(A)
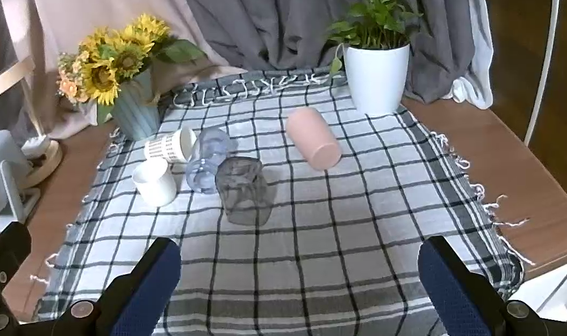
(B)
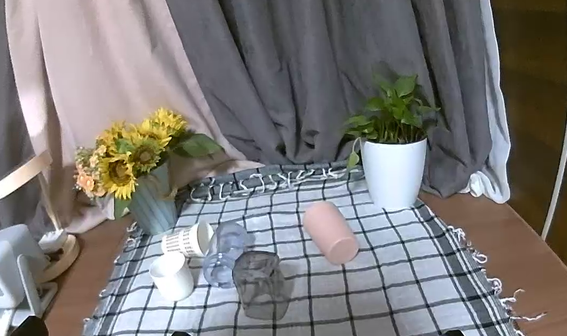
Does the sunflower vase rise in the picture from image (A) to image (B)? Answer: no
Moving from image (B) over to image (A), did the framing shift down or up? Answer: down
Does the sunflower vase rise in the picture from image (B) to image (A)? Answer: yes
